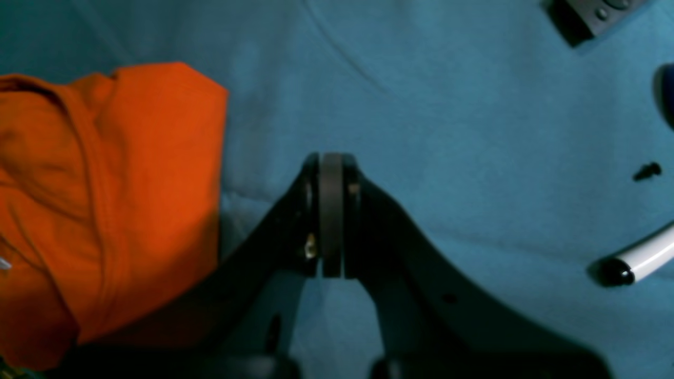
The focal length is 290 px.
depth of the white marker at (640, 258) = 17 centimetres
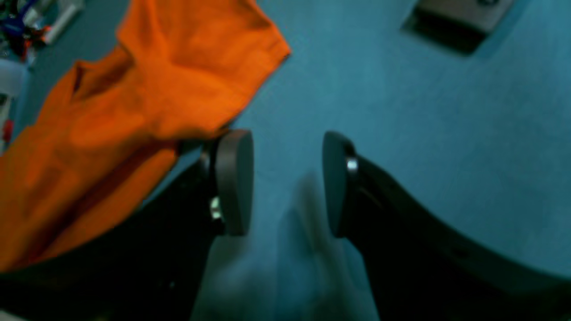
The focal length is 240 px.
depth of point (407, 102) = 13 centimetres
